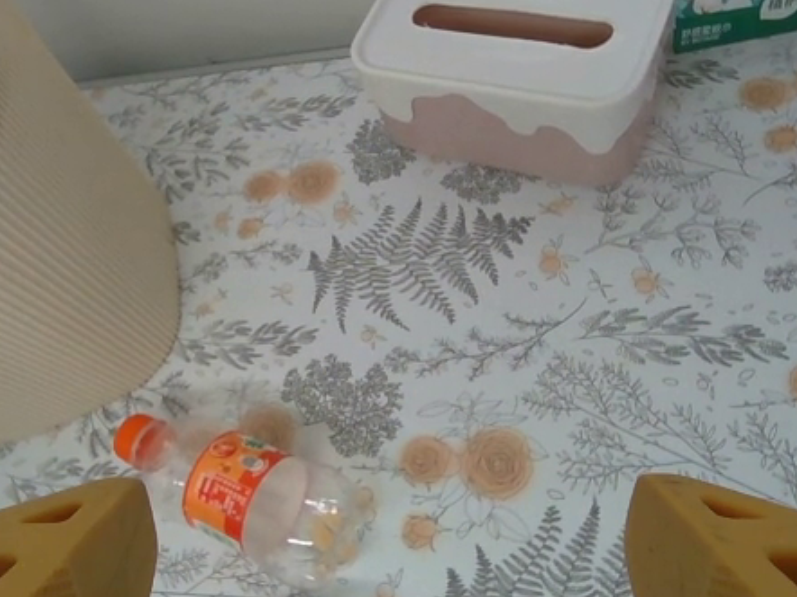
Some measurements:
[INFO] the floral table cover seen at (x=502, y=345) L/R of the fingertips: Right.
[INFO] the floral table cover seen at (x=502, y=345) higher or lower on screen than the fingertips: Higher.
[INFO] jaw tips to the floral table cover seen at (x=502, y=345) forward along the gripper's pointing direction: 11.6 inches.
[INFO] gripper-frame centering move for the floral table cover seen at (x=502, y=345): 2.8 inches to the right, 6.7 inches down.
